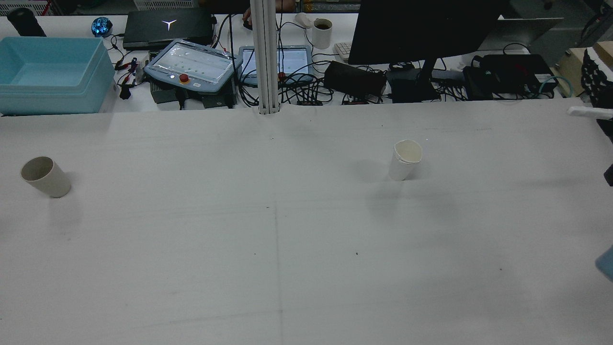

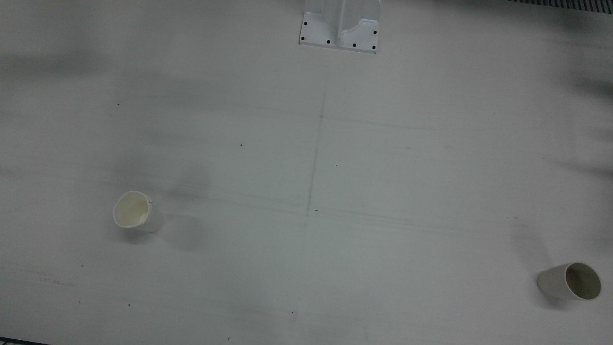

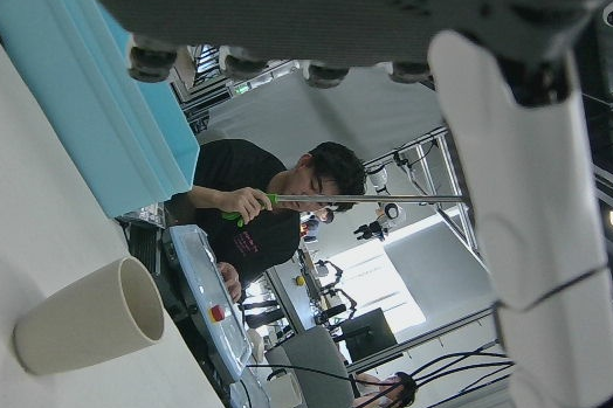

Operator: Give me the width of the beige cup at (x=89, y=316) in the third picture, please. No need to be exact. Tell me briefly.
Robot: Approximately 69 millimetres.
